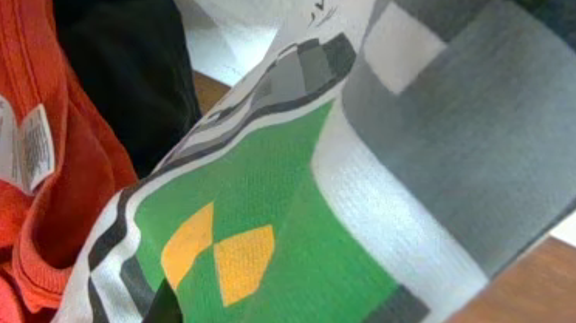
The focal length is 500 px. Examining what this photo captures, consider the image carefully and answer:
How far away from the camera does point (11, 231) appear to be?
201mm

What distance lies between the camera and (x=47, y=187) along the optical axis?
204mm

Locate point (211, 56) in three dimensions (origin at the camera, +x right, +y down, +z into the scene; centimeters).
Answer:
(-5.8, -8.0, 37.2)

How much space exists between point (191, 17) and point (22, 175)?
173 millimetres

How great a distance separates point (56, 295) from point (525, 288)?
14.95 inches

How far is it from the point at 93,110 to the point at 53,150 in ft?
0.11

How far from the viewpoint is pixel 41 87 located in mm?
218

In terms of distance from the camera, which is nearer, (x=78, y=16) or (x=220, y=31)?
(x=78, y=16)

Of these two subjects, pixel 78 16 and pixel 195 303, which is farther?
pixel 78 16

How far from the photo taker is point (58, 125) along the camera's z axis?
0.22 m

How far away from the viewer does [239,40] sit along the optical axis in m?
0.34

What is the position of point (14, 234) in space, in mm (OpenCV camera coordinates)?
(-115, 31, 200)

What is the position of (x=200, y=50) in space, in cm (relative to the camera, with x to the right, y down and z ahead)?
(-6.6, -8.4, 37.0)

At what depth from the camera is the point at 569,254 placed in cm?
46.9

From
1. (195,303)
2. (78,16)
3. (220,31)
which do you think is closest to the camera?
(195,303)

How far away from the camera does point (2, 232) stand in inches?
7.86

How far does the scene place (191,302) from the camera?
0.255ft

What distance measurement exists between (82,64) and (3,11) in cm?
5.6

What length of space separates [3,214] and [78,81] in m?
0.09

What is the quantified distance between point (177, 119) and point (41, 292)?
0.12m

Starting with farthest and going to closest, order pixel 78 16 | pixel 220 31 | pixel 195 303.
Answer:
1. pixel 220 31
2. pixel 78 16
3. pixel 195 303

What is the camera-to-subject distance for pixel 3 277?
0.654 feet
